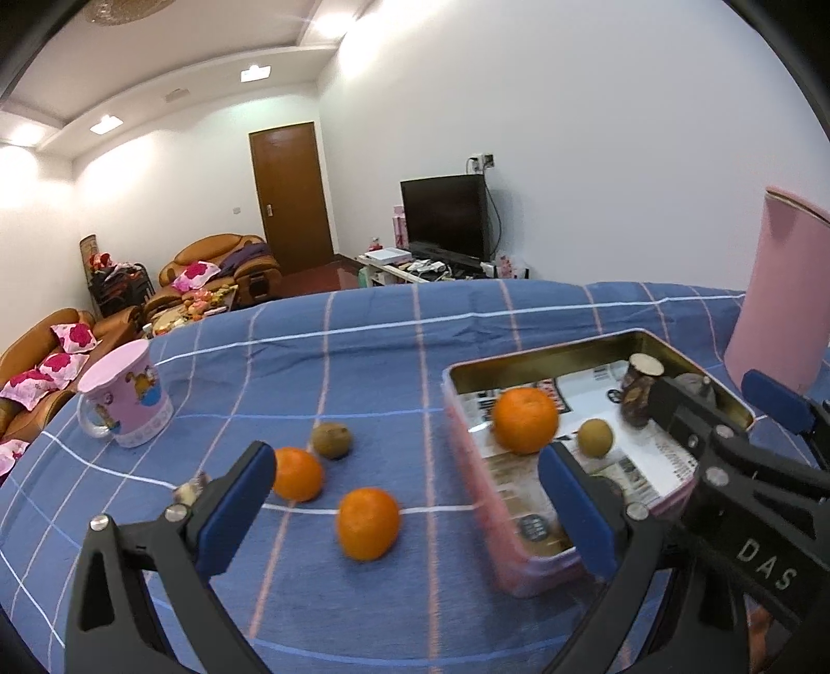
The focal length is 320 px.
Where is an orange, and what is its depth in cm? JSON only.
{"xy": [367, 522], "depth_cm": 14.1}
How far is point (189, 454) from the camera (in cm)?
21.9
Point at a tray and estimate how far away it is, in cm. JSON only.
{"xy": [580, 375], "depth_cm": 24.7}
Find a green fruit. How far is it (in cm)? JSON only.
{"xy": [330, 438], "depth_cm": 20.7}
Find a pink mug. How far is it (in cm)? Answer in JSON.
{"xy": [136, 417], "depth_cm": 22.6}
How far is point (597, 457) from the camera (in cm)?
17.5
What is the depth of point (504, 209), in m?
1.420
